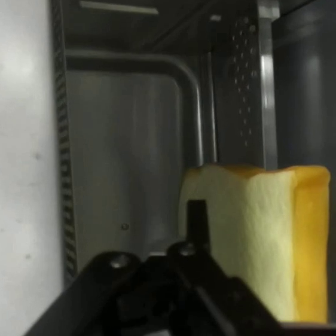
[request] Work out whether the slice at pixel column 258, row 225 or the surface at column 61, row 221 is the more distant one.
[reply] The slice at pixel column 258, row 225 is further away.
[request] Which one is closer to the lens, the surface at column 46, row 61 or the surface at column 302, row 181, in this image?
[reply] That would be the surface at column 46, row 61.
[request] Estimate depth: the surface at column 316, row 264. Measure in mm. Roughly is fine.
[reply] It's 216mm away.
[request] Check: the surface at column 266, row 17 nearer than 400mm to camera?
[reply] yes
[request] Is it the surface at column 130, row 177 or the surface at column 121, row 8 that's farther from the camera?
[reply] The surface at column 130, row 177 is further.
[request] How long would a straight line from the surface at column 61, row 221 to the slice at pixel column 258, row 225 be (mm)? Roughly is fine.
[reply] It comes to 115mm.
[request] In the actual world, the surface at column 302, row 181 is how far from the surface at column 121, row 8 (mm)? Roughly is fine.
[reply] Just about 138mm.
